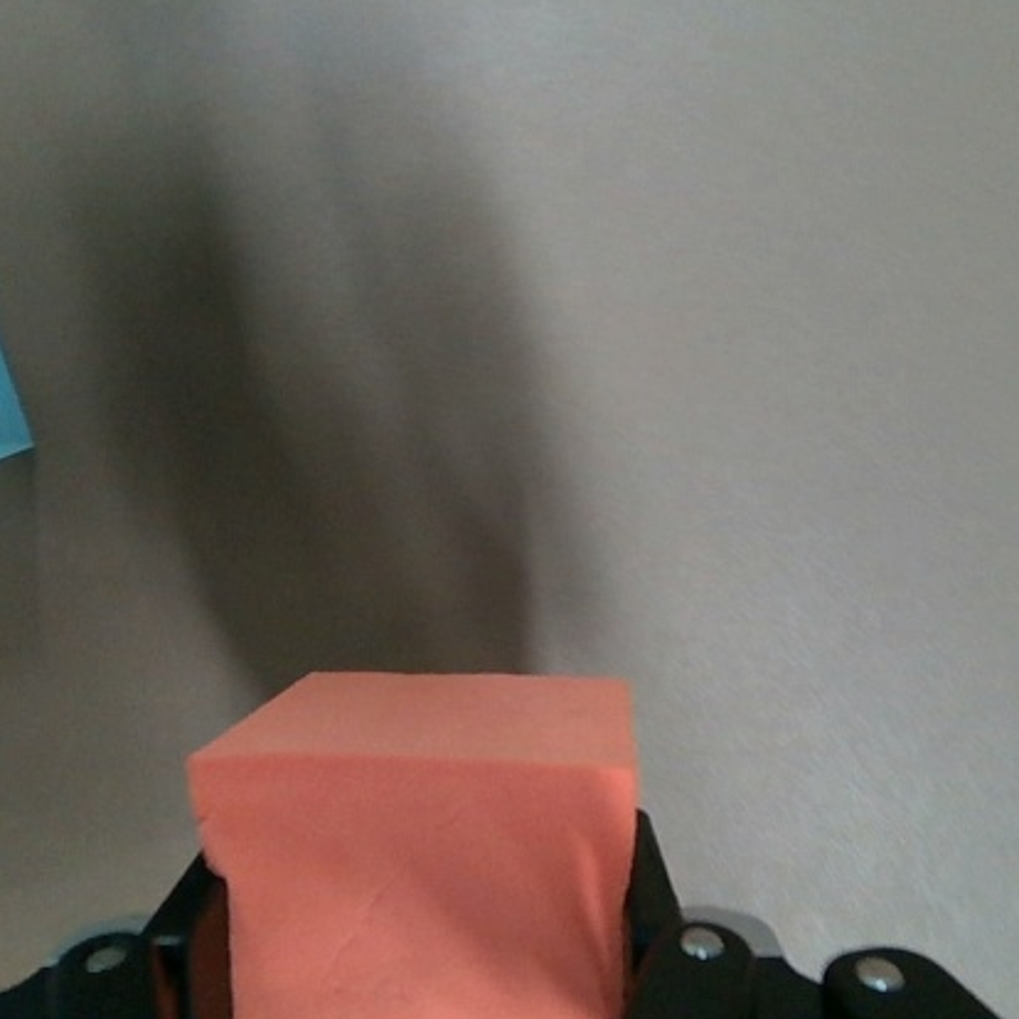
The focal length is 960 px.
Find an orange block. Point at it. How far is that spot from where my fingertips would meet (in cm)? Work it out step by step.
Where the fingertips would meet: pixel (435, 852), depth ≈ 16.4 cm
Orange block: pixel (419, 835), depth ≈ 12.5 cm
Ahead = object depth - fingertip depth = 12.5 - 16.4 = -3.9 cm
Right of the fingertips ≈ 0.0 cm
Down from the fingertips ≈ -1.6 cm
Distance = √(ahead² + right² + down²) = √((-3.9)² + 0.0² + (-1.6)²) = 4.2 cm
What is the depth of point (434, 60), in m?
0.24
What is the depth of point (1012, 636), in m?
0.23
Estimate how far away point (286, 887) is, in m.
0.13
